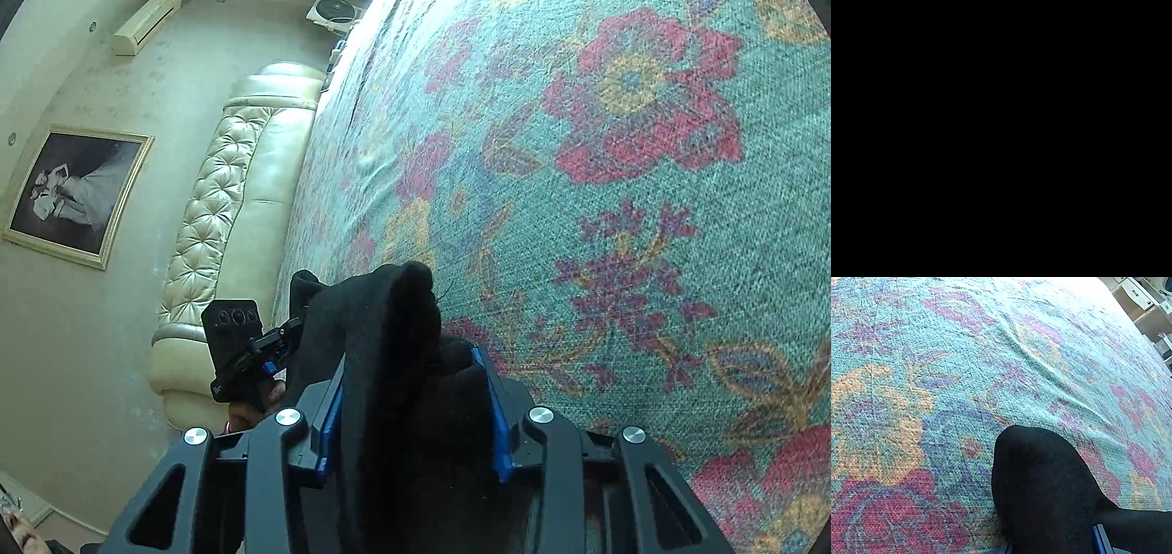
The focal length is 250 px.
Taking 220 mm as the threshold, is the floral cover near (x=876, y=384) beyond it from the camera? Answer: no
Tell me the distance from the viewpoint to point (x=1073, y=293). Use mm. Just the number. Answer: 579
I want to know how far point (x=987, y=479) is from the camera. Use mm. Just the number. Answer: 128
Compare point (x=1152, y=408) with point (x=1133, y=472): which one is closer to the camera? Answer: point (x=1133, y=472)
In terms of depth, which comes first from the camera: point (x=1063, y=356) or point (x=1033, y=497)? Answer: point (x=1033, y=497)
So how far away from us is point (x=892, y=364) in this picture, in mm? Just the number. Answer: 143
